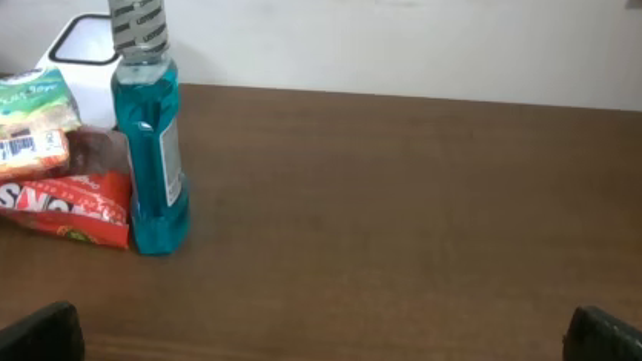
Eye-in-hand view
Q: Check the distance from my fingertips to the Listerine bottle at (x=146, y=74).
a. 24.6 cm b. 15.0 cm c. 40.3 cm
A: a. 24.6 cm
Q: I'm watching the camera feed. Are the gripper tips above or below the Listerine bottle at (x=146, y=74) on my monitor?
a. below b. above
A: a. below
